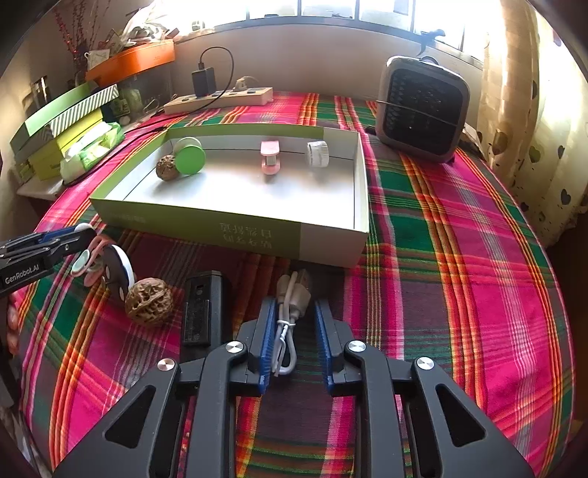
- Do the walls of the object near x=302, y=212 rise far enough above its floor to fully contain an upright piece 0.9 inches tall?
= Yes.
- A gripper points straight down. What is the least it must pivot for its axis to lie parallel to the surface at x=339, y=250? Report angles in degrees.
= 2
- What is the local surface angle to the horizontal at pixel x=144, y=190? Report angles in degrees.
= 2
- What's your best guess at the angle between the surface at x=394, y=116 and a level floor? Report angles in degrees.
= 86
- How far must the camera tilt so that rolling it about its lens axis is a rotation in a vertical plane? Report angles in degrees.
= 49
